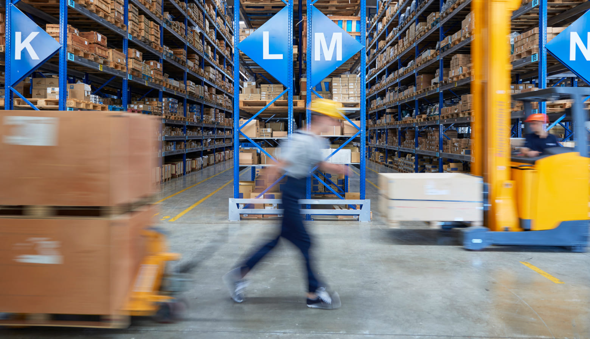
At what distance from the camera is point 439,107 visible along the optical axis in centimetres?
1104

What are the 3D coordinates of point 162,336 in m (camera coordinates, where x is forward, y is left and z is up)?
(2.83, 0.99, -1.26)

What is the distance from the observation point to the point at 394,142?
1672 centimetres

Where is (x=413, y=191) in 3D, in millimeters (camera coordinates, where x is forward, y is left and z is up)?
(4812, -1513, -278)

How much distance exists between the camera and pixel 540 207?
466 centimetres

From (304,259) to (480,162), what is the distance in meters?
3.13

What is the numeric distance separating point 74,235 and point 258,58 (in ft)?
15.9

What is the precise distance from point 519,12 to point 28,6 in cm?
1012

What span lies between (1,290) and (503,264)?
4.86 m

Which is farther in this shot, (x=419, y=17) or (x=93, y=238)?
(x=419, y=17)

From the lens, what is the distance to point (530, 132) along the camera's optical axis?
16.4 ft

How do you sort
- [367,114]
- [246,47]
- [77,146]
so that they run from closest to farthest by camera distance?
[77,146] → [246,47] → [367,114]

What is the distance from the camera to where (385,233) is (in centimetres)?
599

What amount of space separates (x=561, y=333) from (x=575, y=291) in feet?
3.50

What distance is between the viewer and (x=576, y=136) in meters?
4.48

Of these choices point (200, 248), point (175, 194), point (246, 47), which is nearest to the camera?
point (200, 248)

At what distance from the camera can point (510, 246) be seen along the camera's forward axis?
5.23m

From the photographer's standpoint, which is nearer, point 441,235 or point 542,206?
point 542,206

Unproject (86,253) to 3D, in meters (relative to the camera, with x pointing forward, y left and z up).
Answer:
(2.49, 1.38, -0.56)

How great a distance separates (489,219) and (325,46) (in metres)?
3.88

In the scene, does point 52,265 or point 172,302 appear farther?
point 172,302

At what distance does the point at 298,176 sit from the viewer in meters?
3.15

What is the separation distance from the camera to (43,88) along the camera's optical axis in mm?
7828
